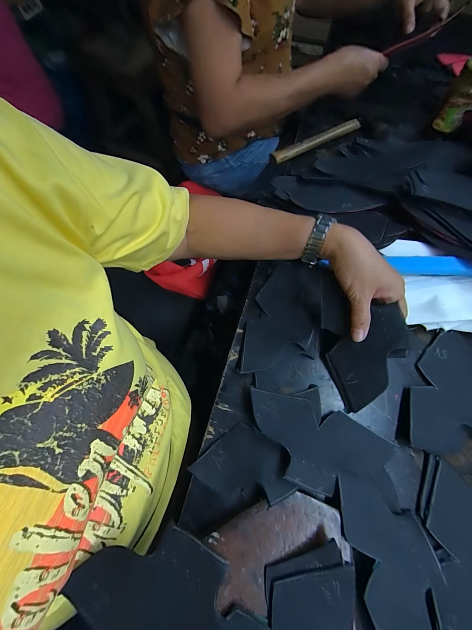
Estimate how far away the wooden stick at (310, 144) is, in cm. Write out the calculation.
Edges: (272, 159), (360, 123)
Physical span ≈ 19.3 cm
Span in pixels = sqrt((360 - 272)^2 + (159 - 123)^2) = 95 px
Focal length ≈ 250 px
Depth = focal length * physical span / span in pixels = 250 * 19.3 / 95 = 50.8 cm
